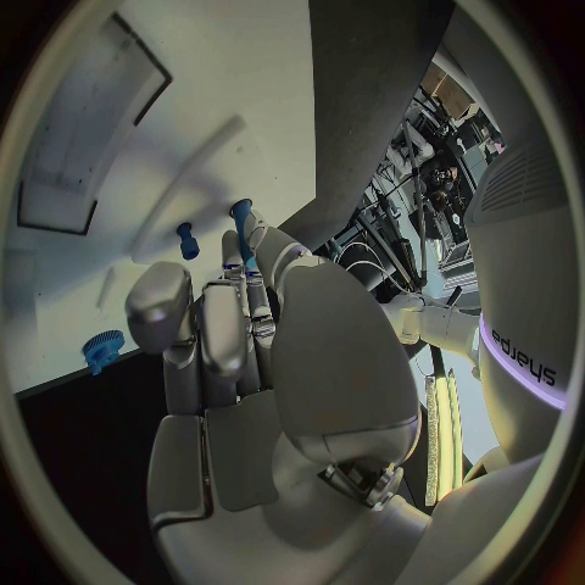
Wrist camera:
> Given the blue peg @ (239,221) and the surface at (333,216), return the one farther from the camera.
The surface at (333,216).
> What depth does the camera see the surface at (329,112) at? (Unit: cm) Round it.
10 centimetres.
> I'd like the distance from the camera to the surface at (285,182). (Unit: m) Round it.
0.15 metres.
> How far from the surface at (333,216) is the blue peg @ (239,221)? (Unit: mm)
314 millimetres.
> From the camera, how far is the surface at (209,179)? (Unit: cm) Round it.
9 centimetres.
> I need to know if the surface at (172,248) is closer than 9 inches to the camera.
Yep.
